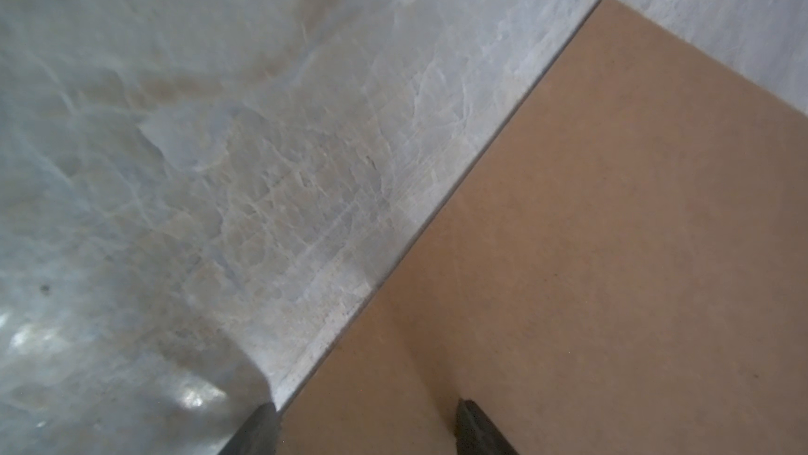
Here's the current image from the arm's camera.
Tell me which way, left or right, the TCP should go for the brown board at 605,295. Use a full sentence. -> In the photo, the brown board at 605,295 is found to the right of the gripper.
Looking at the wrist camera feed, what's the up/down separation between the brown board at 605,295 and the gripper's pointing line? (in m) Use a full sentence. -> Aligning the fingers with the brown board at 605,295, as seen in the wrist camera, takes a vertical move of 0.028 m up.
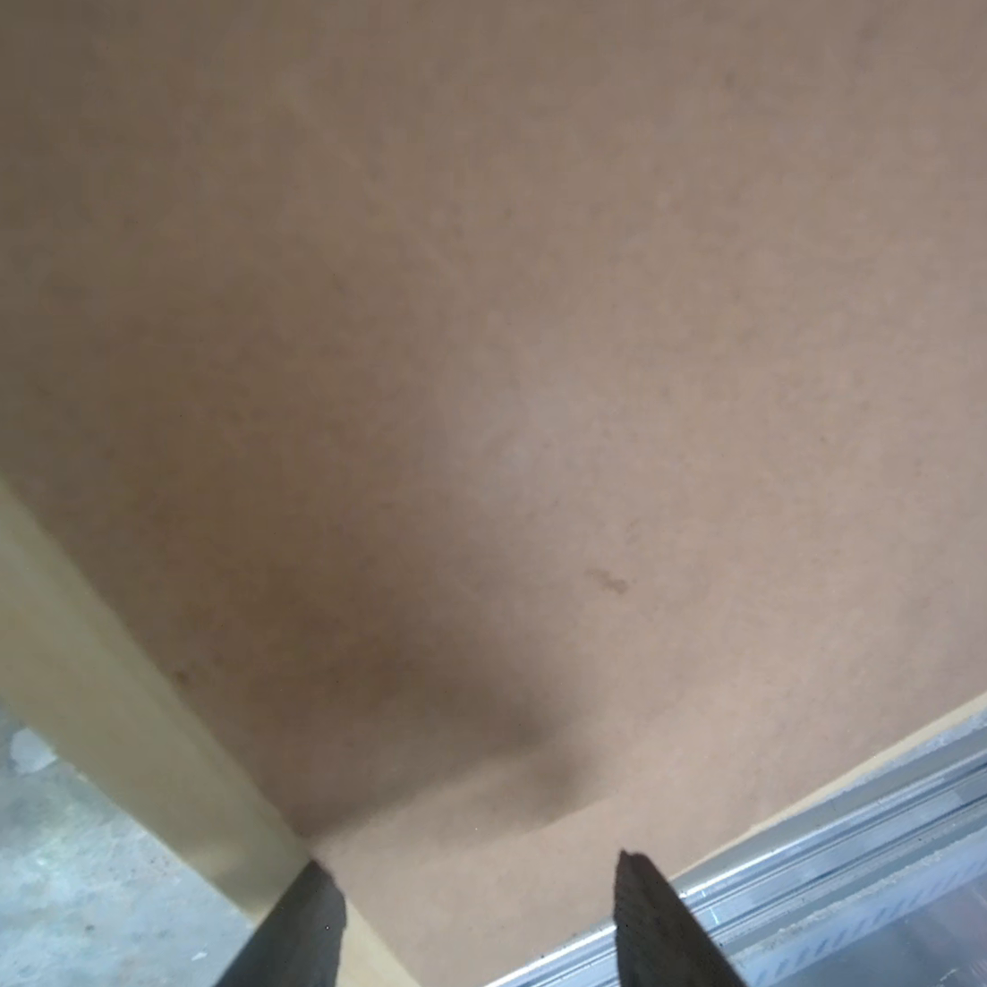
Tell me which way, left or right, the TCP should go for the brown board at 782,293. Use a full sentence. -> In the photo, the brown board at 782,293 is found to the right of the gripper.
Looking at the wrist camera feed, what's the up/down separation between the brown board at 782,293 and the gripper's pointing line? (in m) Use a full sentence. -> Aligning the fingers with the brown board at 782,293, as seen in the wrist camera, takes a vertical move of 0.080 m up.
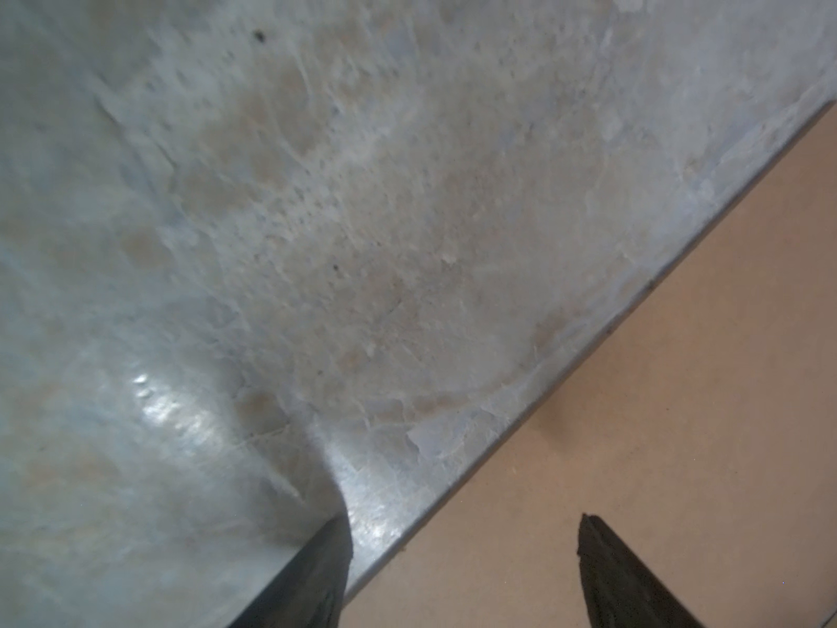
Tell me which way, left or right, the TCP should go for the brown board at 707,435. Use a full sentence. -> In the photo, the brown board at 707,435 is found to the right of the gripper.
